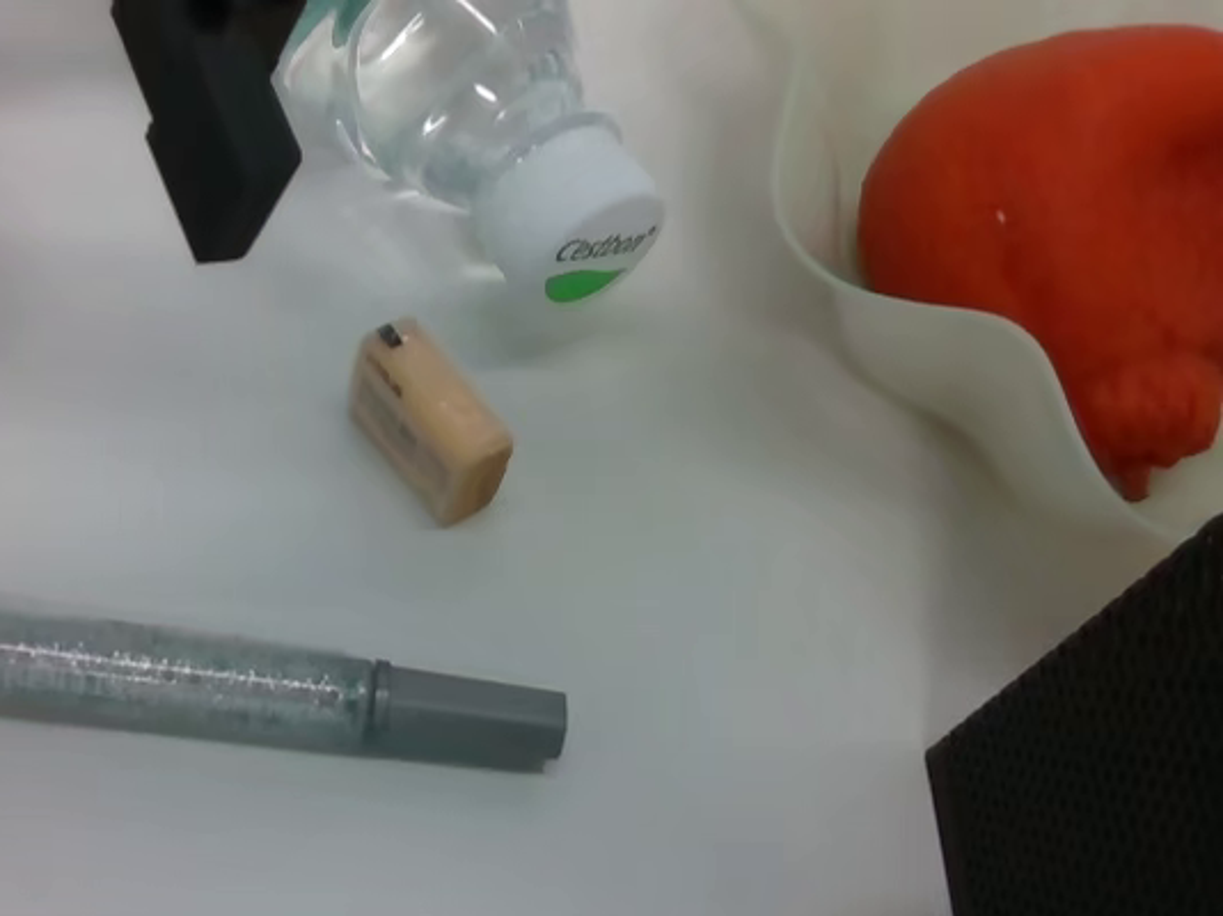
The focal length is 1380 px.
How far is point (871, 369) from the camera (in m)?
0.286
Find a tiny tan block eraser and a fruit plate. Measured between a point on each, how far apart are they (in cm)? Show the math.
Tiny tan block eraser: at (415, 406), depth ≈ 23.9 cm
Fruit plate: at (869, 58), depth ≈ 32.1 cm
Gap across the image ≈ 13.3 cm
Depth gap = 32.1 - 23.9 = 8.2 cm
Distance = √(gap across the image² + depth gap²) = √(13.3² + 8.2²) = 15.6 cm
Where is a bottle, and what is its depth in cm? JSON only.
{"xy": [452, 97], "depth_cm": 25.5}
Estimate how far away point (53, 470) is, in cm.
24.0
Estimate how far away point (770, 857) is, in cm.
23.4
